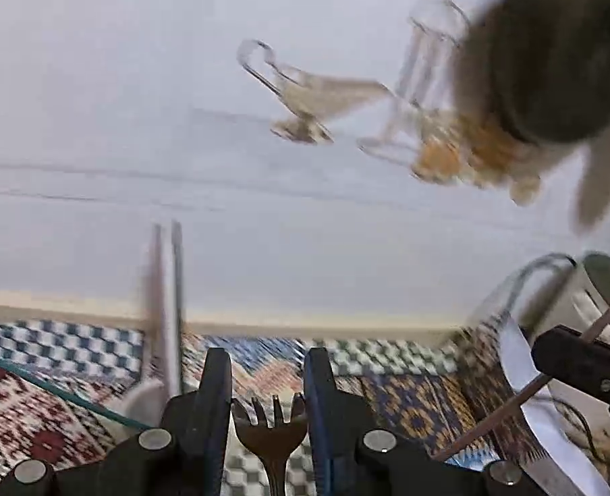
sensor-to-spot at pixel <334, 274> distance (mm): 462
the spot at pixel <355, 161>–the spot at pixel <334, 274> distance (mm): 136
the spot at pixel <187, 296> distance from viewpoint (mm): 434
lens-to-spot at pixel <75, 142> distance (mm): 309
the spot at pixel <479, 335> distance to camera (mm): 488
